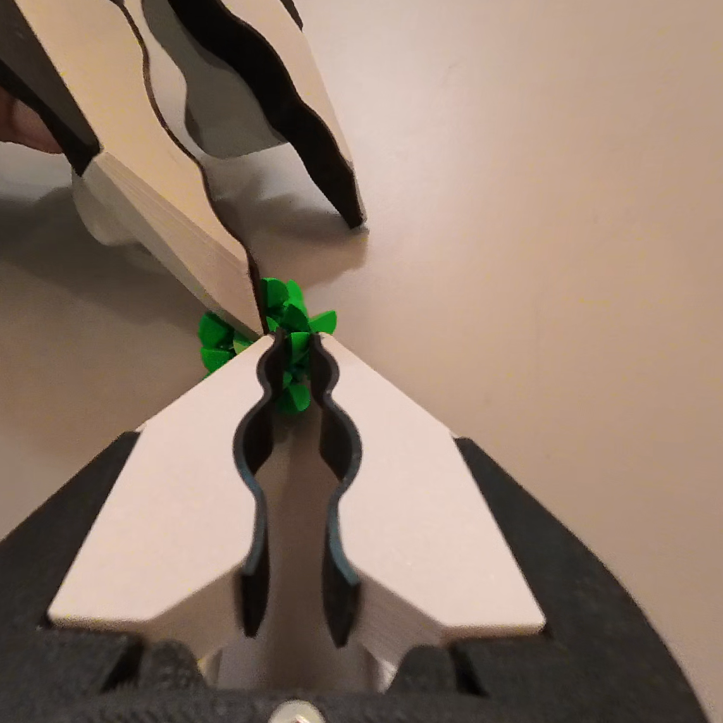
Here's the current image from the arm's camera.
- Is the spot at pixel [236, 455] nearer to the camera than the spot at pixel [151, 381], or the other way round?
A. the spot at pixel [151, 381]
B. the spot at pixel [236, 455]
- B
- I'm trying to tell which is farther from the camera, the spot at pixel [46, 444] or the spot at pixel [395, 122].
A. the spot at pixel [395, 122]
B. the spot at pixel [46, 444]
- A
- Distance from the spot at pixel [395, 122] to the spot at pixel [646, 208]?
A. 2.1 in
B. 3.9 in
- B
